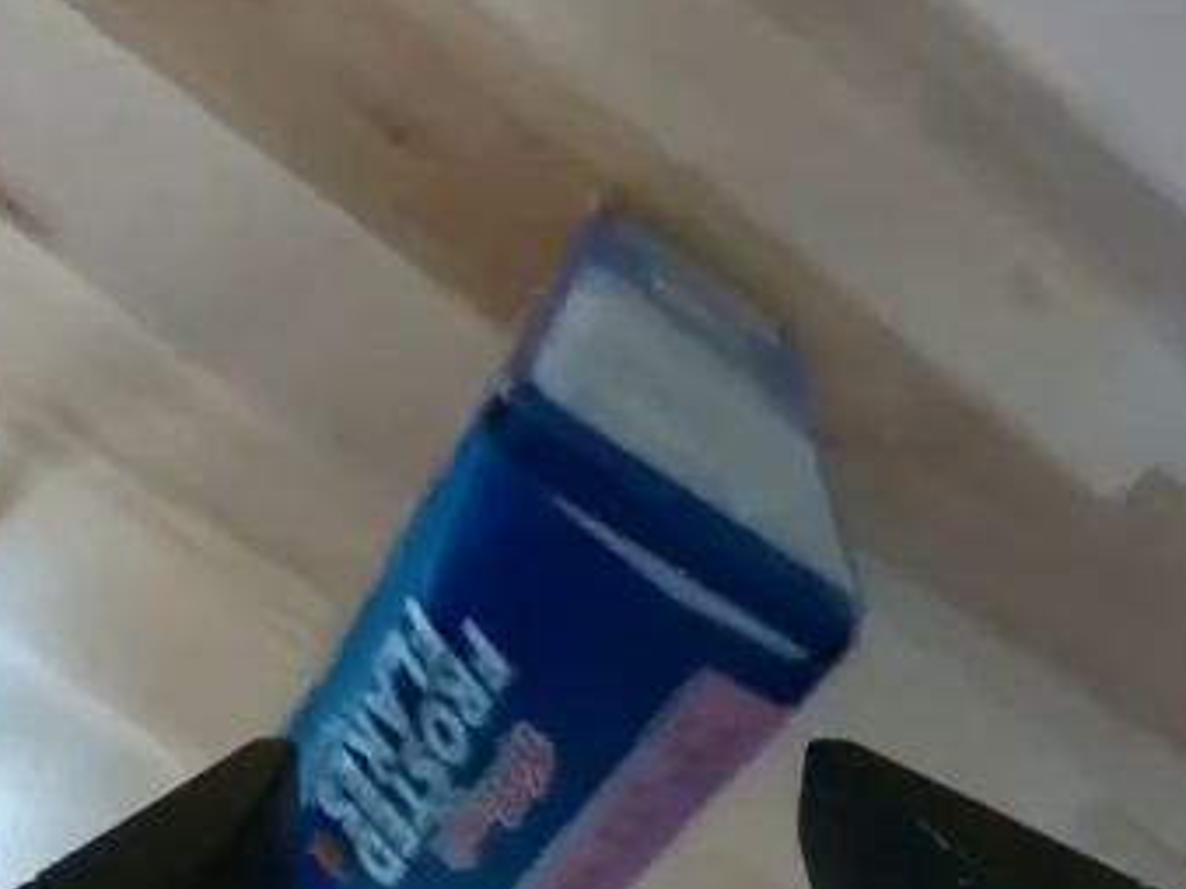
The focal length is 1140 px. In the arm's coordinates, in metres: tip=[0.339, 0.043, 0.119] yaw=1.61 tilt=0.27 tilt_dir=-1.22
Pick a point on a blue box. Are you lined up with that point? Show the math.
Blue box: at (561, 624)
Spot straight below the gripper: (566, 795)
Offset right in the image ≈ 0.000 m
Offset up in the image ≈ 0.018 m
Image right, in the arm's axes = (cos(yaw), sin(yaw)) = (cos(1.61), sin(1.61)) = (-0.039, 0.999)
Image up, in the arm's axes = (-sin(yaw), cos(yaw)) = (-0.999, -0.039)
Move = offset right * image right + offset up * image up = 0.000 * (-0.039, 0.999) + 0.018 * (-0.999, -0.039) = (-0.018, -0.001) m
Goal = tip + move = (0.339, 0.043) + (-0.018, -0.001) = (0.321, 0.042) m
Distance to move = sqrt((-0.018)^2 + (-0.001)^2) = 0.018 m
Lined up (within 0.02 m)? 0.018 < 0.02, so yes
